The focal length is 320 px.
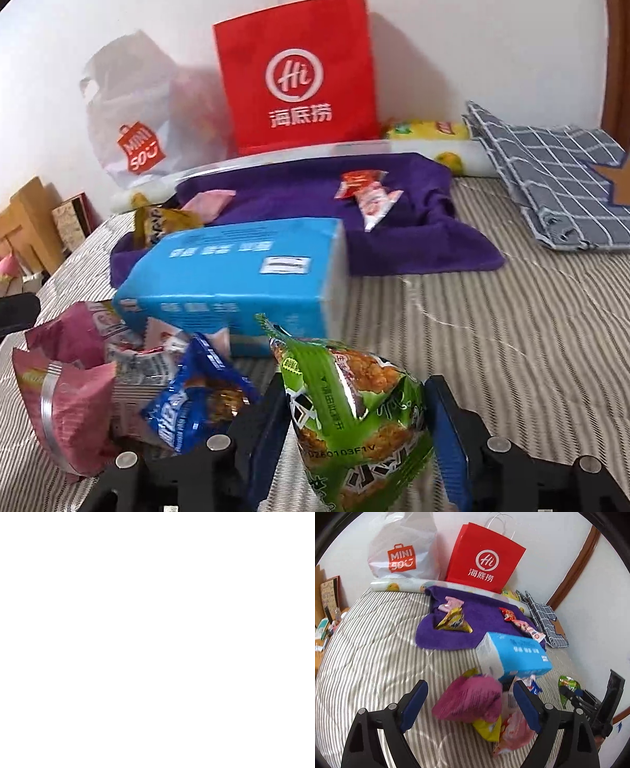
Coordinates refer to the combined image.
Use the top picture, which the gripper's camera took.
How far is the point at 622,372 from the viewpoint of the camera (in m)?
0.125

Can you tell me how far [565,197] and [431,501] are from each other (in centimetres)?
32.1

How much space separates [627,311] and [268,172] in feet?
1.437

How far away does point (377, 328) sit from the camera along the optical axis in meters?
0.203

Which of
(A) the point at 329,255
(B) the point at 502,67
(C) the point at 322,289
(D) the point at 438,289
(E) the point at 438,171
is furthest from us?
(B) the point at 502,67

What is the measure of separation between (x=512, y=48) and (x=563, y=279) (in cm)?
44.7

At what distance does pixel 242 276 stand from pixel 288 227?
0.171ft

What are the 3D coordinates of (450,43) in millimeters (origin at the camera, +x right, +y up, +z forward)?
(208, 370, 421)

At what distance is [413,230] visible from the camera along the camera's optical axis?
22.7cm

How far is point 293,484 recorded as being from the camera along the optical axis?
12.7cm

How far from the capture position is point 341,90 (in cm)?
41.6

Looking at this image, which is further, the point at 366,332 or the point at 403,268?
the point at 403,268

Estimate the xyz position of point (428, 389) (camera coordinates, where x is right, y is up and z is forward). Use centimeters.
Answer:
(3.8, -4.5, 9.7)

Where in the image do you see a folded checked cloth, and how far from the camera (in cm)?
[560, 181], 29.5 cm

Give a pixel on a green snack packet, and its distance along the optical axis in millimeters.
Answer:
(357, 414), 83 millimeters

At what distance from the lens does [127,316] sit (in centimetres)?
19.6

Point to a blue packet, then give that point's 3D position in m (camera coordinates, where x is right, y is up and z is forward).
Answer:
(197,394), at (-0.063, -0.068, 0.146)

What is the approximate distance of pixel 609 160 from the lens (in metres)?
0.309

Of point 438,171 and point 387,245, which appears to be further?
point 438,171

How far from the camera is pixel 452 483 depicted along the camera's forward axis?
2.39 inches
